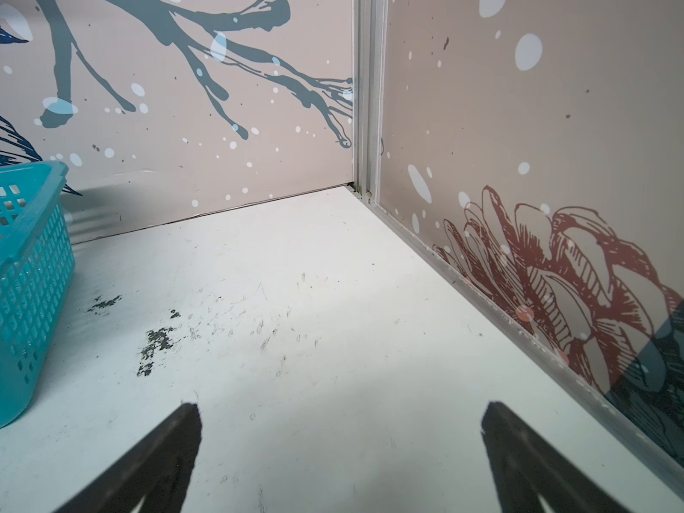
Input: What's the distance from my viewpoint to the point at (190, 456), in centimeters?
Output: 9.1 centimeters
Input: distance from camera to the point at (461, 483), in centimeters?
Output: 17.3 centimeters
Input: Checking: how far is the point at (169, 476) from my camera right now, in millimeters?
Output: 80 millimeters
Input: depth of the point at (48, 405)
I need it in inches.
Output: 8.4 inches
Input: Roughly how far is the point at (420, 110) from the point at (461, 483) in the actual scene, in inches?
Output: 14.1 inches
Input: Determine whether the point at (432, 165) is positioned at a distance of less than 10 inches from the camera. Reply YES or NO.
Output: NO
